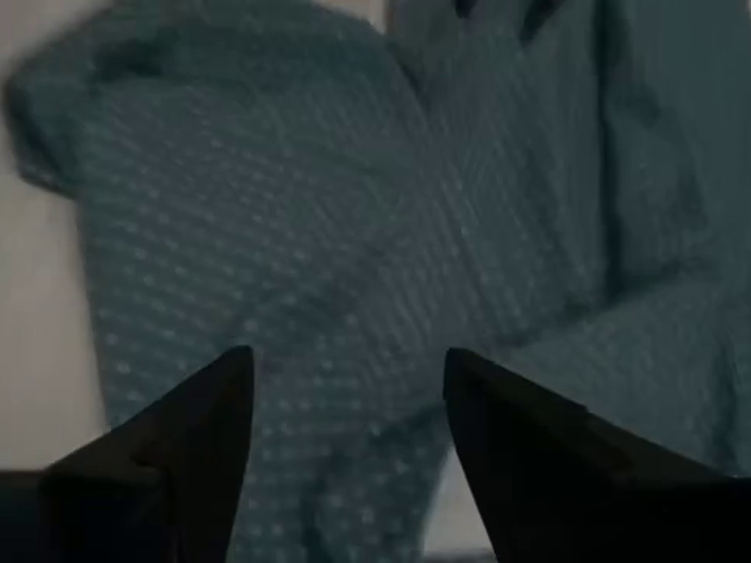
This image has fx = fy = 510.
Prompt: In this image, is the teal cloth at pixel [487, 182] less than 10 cm from the tips of the fingers? True or false?
Response: false

